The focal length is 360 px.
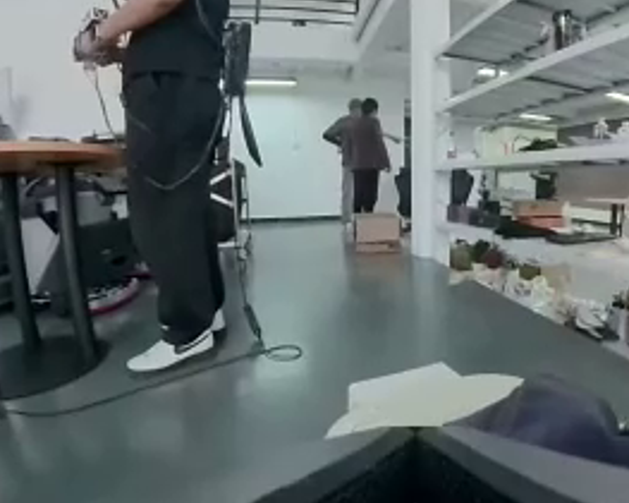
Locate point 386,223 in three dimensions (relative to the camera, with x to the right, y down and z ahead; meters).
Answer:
(0.587, -0.230, 2.953)

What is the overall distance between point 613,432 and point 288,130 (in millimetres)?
5760

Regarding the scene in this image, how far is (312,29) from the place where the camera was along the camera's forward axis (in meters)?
4.41

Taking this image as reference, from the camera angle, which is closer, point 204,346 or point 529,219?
point 204,346

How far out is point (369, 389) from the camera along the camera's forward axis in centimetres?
31.6

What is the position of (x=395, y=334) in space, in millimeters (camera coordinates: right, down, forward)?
(313, 330, 1387)

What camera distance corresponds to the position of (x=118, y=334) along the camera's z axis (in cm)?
157.9

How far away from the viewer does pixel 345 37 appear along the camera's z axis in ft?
14.57

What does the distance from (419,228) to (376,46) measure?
8.907 ft

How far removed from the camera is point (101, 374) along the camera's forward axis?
47.43 inches

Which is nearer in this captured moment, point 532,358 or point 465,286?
point 532,358

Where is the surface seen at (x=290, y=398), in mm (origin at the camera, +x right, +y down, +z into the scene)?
(-79, 421, 1021)

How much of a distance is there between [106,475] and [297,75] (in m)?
5.64

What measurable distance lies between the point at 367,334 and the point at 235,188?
1.64 metres

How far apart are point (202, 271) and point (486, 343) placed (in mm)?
1038

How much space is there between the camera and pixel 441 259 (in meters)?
2.61

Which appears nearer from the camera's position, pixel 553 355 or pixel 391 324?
pixel 553 355

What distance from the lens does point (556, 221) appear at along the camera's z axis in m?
1.77

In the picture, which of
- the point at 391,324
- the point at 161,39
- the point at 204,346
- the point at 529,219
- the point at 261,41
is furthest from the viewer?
the point at 261,41

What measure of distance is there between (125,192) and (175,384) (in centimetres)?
135.4

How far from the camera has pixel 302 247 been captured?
344.2 cm

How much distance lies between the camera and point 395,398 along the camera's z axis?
28.8 centimetres

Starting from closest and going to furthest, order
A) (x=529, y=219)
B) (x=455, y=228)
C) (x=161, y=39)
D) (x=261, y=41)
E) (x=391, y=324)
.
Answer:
(x=161, y=39), (x=391, y=324), (x=529, y=219), (x=455, y=228), (x=261, y=41)
